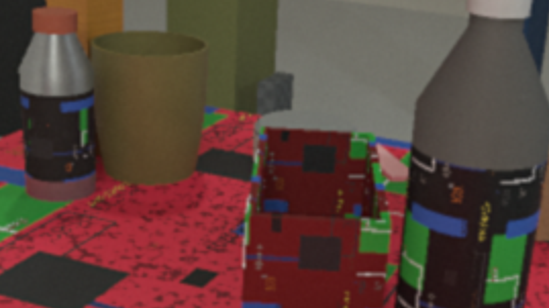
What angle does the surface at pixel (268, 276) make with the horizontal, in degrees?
90
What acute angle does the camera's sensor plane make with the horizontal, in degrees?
71
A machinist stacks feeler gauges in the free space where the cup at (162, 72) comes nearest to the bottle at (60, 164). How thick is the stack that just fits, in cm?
0.9
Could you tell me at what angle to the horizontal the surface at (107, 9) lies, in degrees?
90
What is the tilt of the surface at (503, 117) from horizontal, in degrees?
62
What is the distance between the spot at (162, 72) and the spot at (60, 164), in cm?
9.8
